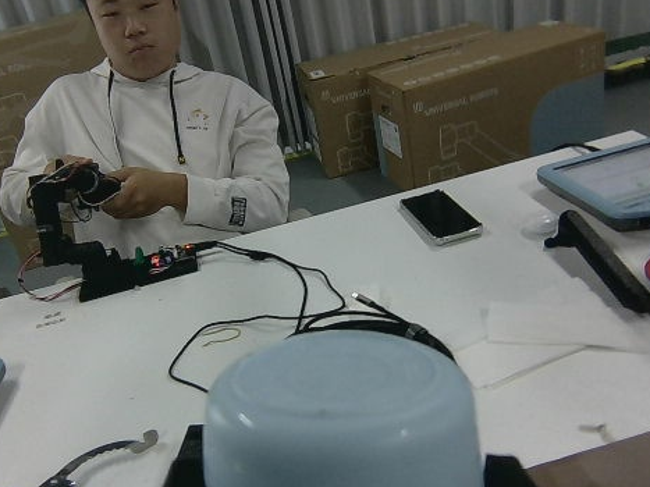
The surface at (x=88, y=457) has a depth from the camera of seventy centimetres.
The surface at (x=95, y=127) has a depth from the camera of one hundred thirty-three centimetres.
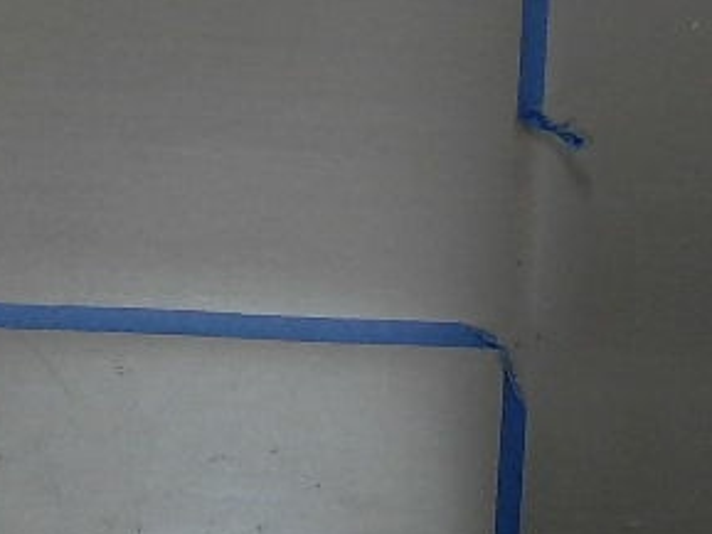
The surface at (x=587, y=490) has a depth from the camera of forty-five centimetres.
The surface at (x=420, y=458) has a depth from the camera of forty-six centimetres.
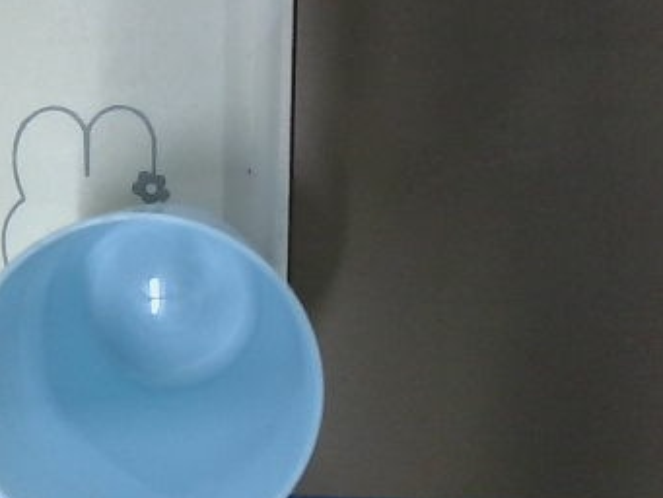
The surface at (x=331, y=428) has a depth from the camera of twenty-nine centimetres.
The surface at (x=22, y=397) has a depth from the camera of twenty-one centimetres.
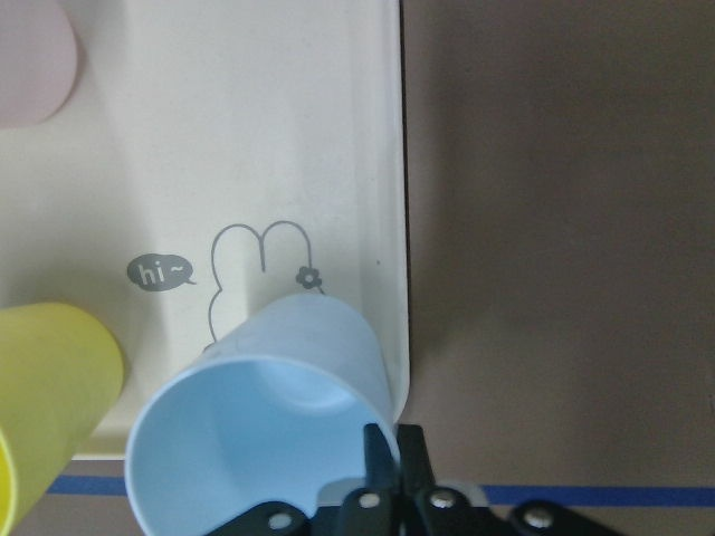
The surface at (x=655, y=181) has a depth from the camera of twenty centimetres.
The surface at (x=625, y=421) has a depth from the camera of twenty-two centimetres.
